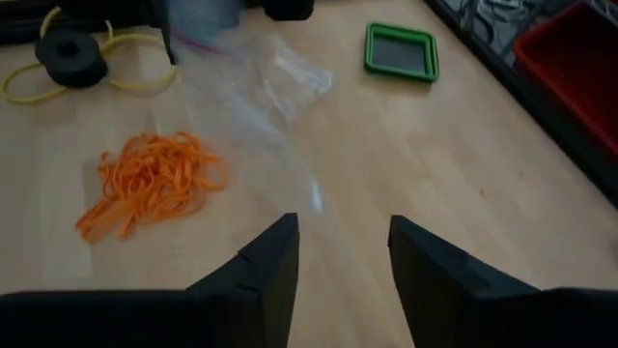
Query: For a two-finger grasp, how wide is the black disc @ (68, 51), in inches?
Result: 2.7 inches
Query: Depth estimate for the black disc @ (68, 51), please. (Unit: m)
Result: 0.394 metres
